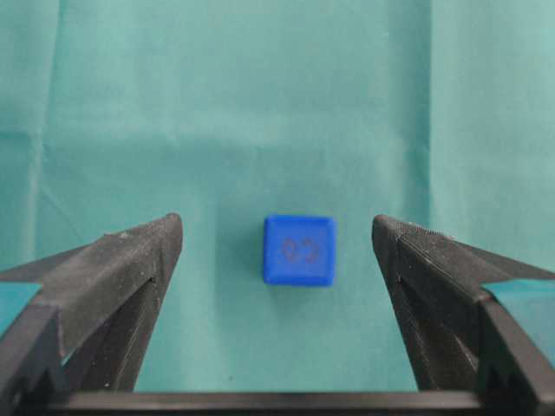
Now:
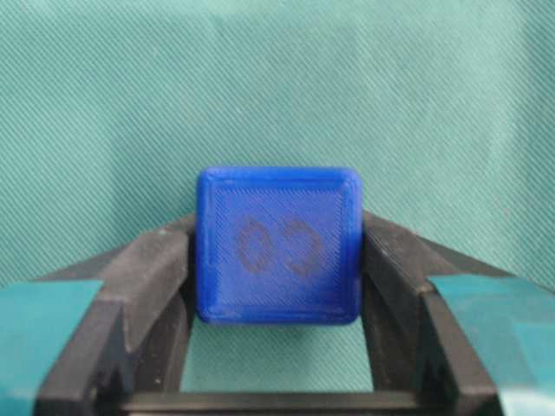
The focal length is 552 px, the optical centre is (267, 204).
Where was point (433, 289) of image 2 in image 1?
on the gripper
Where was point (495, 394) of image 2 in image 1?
on the gripper
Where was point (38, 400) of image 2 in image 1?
on the gripper
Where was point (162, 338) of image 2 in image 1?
on the gripper
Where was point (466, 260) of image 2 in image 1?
on the gripper
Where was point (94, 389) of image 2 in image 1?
on the gripper
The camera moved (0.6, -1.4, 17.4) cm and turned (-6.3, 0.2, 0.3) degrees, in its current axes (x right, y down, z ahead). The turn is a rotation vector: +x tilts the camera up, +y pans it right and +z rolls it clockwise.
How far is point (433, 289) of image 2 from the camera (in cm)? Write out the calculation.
Match in image 1: it moves with the camera, so can't triangulate
Depth by eye ≈ 10.3 cm
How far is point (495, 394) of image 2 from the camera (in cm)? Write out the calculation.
Match in image 1: it moves with the camera, so can't triangulate
Depth by eye ≈ 8.1 cm
